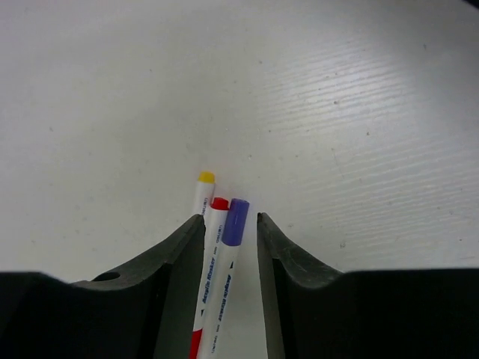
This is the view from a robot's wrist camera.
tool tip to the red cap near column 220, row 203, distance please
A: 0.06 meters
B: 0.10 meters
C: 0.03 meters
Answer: A
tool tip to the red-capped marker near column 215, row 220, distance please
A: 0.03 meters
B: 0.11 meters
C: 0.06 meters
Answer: C
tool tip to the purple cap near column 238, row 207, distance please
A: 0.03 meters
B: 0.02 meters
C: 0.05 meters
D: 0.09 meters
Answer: C
